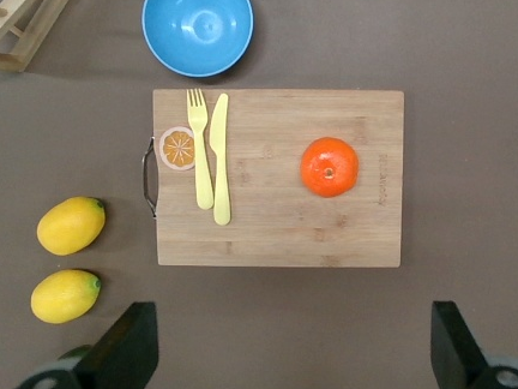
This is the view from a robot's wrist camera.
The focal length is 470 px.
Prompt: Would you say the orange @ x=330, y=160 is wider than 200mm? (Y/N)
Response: N

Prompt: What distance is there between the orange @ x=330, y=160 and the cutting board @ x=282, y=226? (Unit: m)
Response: 0.128m

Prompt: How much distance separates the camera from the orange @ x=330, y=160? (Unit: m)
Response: 0.556m

